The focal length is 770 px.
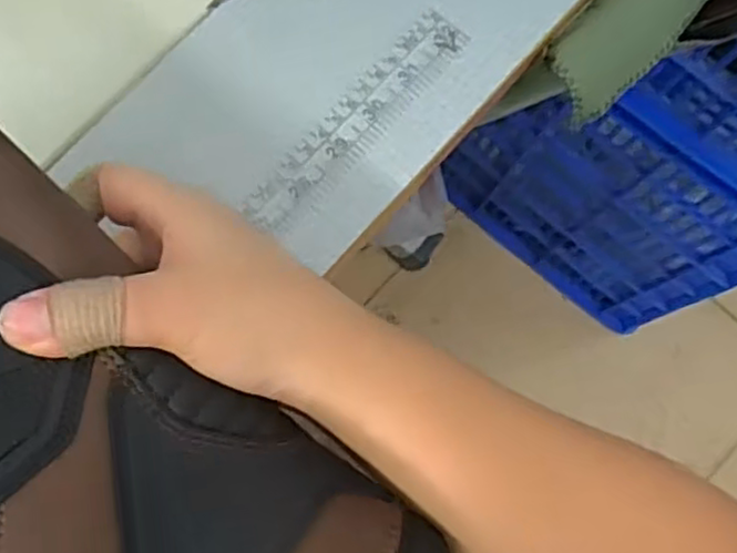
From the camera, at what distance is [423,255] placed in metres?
1.100

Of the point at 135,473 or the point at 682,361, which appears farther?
the point at 682,361

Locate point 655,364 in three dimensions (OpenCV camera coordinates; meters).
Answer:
(0.391, 0.126, 1.151)

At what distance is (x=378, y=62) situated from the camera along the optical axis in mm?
370

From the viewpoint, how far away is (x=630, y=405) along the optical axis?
114.9 centimetres

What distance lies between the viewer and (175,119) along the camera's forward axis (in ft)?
1.130

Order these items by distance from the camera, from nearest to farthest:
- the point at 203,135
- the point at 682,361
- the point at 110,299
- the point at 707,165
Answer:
the point at 110,299
the point at 203,135
the point at 707,165
the point at 682,361

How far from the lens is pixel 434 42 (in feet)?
1.231

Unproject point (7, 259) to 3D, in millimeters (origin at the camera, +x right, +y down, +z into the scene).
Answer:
(-119, -6, 237)

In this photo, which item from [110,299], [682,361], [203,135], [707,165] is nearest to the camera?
[110,299]

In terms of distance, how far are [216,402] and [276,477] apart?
0.032m

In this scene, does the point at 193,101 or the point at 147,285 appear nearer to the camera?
the point at 147,285

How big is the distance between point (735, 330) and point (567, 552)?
0.964m

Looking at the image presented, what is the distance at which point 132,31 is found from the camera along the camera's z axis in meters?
0.356

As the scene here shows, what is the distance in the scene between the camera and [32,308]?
8.78 inches

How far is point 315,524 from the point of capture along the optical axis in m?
0.255

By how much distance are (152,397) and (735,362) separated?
1.054m

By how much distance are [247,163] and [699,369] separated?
95.8 cm

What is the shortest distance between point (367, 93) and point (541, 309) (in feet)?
2.726

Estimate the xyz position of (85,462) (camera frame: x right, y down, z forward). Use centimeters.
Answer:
(-9.0, 5.9, 23.0)

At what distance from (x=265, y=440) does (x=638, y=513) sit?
0.441 feet

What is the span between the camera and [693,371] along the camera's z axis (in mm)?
1142
